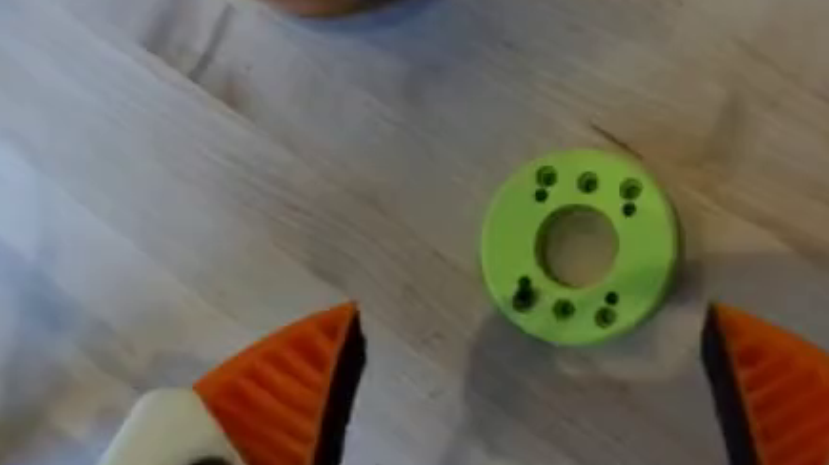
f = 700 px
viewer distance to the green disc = 31.3 cm
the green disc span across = 8.8 cm
